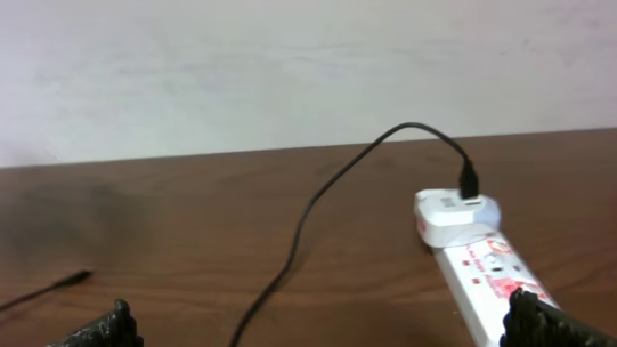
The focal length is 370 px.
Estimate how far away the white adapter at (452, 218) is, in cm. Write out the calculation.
Physical size ≈ 7.1 cm
Opposite edges: (416, 218), (500, 218)
Size in the image = 500 - 416 = 84 px
Distance from the camera = focal length × physical size / size in the image = 370 × 7.1 / 84 = 31.3 cm
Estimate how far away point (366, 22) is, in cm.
52.3
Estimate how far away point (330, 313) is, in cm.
31.4
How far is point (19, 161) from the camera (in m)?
0.627
